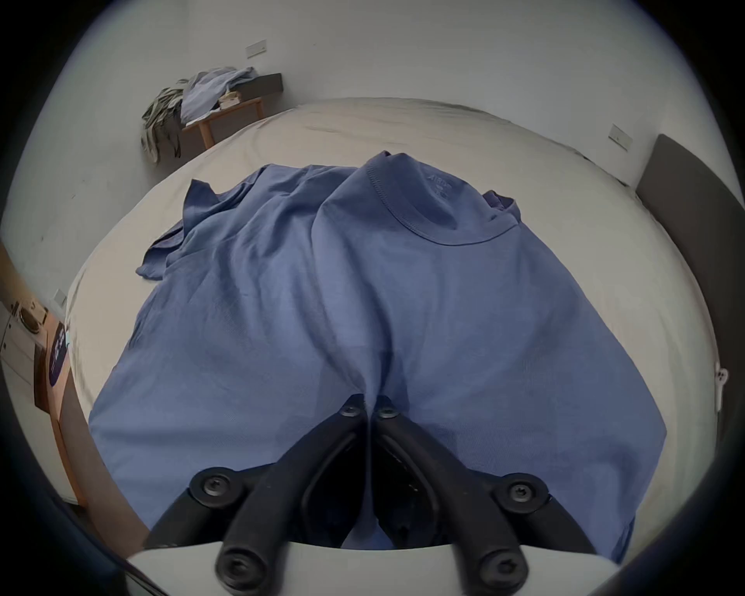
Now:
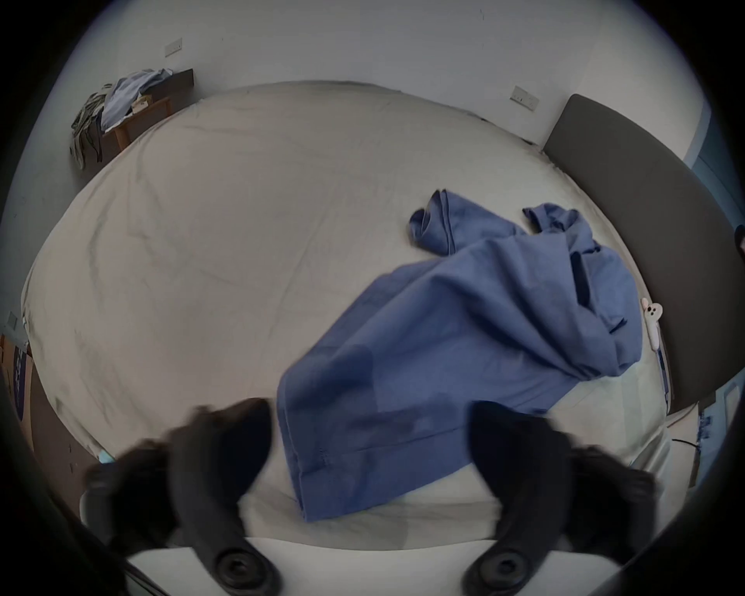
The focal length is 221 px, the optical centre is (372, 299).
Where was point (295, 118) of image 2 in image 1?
[471, 152]
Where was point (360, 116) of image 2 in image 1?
[528, 162]
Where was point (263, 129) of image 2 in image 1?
[451, 159]
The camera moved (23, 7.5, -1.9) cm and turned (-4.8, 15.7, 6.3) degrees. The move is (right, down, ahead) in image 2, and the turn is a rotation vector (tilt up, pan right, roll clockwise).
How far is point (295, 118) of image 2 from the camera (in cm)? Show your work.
Match in image 1: (471, 152)
Lens distortion: too large to triangulate
Estimated depth ≈ 35.7 cm
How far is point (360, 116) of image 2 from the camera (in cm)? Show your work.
Match in image 1: (528, 162)
Lens distortion: too large to triangulate
Estimated depth ≈ 40.8 cm
